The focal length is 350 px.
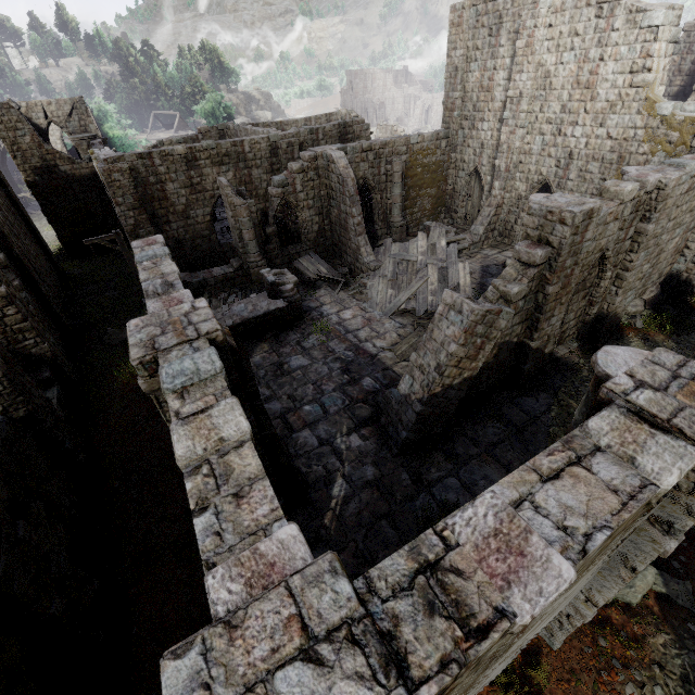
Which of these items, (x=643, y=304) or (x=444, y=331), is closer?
(x=444, y=331)

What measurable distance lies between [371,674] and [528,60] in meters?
23.8

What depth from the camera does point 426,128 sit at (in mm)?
78750

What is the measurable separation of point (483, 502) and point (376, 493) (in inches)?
275

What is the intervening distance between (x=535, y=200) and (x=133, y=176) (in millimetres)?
19306

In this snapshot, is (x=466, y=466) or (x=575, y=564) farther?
(x=466, y=466)

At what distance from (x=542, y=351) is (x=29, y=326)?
17.6 meters

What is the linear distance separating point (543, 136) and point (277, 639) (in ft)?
76.1

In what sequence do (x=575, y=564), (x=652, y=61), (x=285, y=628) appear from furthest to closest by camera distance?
(x=652, y=61), (x=575, y=564), (x=285, y=628)

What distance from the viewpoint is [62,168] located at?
1050 inches

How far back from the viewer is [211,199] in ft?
68.0

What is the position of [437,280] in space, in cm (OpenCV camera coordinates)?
(433, -323, 1681)

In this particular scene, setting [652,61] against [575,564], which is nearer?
[575,564]

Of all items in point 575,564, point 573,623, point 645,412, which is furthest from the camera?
point 573,623

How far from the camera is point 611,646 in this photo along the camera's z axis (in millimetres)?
6598

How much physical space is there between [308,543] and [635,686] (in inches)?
260

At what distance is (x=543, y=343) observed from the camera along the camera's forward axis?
37.4 feet

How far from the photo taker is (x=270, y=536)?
2854mm

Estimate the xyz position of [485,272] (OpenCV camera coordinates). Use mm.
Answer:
(7714, -4205, 19359)

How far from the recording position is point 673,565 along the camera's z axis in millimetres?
7547

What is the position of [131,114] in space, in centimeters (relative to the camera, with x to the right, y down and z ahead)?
(-4676, -5052, 7538)

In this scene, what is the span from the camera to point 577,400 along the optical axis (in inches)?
457

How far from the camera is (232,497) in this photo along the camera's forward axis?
317cm
